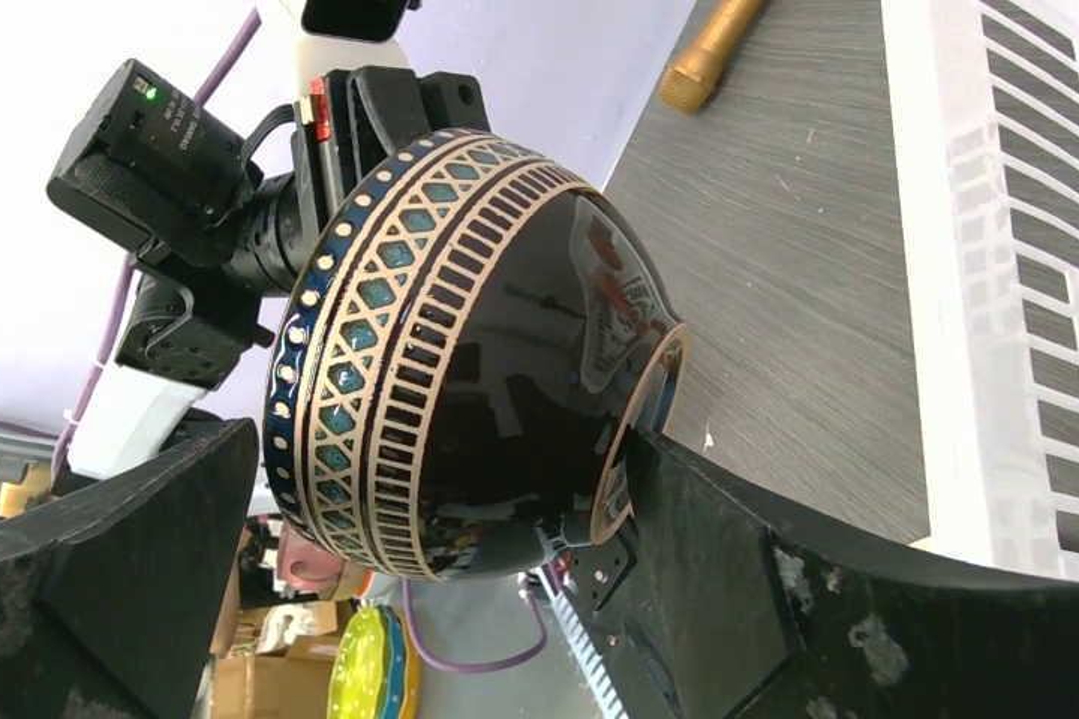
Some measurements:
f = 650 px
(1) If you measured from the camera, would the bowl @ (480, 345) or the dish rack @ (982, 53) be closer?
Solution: the bowl
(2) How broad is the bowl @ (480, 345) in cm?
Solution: roughly 7.1 centimetres
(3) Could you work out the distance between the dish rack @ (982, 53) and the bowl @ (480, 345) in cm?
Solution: roughly 31.0 centimetres
